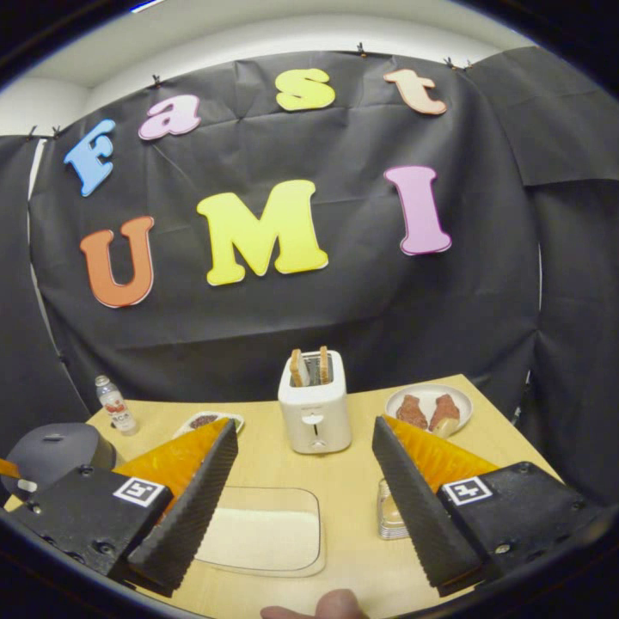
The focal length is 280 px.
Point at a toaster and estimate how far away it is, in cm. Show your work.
Location: (313, 405)
Opposite edges: (281, 407), (345, 400)
Size in the image = √((345 − 281)² + (407 − 400)²) = 64 px
True size ≈ 11.5 cm
Distance from the camera = focal length × true size / size in the image = 280 × 11.5 / 64 = 50.3 cm
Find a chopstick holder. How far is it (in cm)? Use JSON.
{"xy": [389, 516], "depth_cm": 26.6}
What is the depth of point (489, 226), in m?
0.72
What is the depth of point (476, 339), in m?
0.81
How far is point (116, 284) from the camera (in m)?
0.76
